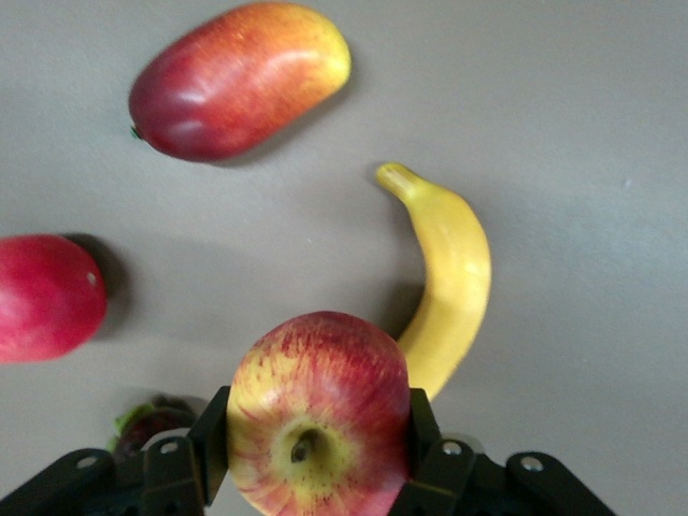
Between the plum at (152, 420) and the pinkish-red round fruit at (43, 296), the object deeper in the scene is the plum.
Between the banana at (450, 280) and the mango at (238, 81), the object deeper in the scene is the banana.
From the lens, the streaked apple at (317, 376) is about 13 centimeters away.
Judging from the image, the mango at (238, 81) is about 11 centimeters long.
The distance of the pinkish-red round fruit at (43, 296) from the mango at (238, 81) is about 15 centimeters.
